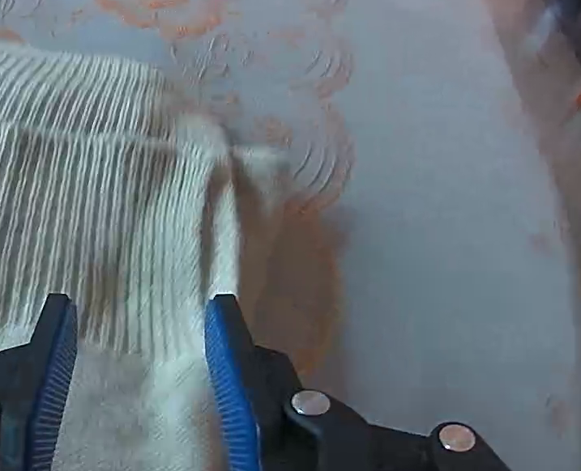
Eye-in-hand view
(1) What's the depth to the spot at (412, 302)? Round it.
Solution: I'd say 26 centimetres.
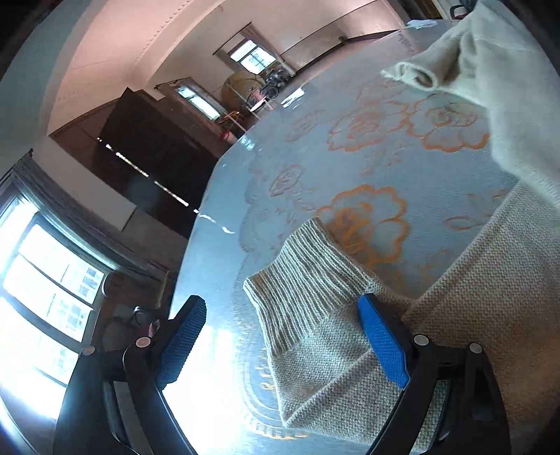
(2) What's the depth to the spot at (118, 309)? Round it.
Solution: I'd say 160 centimetres.
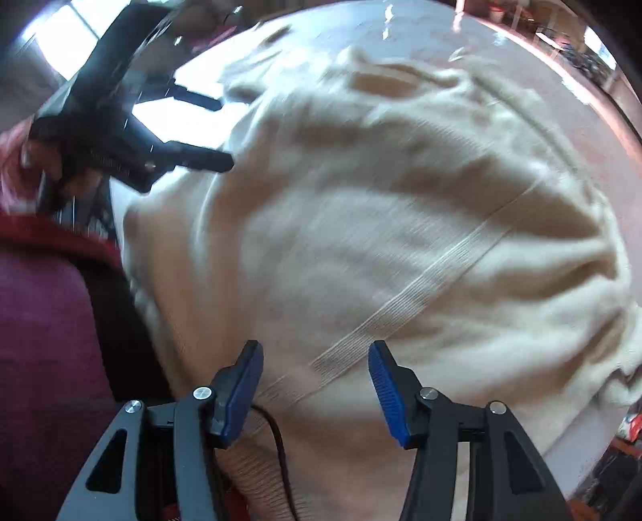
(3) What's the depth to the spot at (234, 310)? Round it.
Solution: I'd say 16 centimetres.
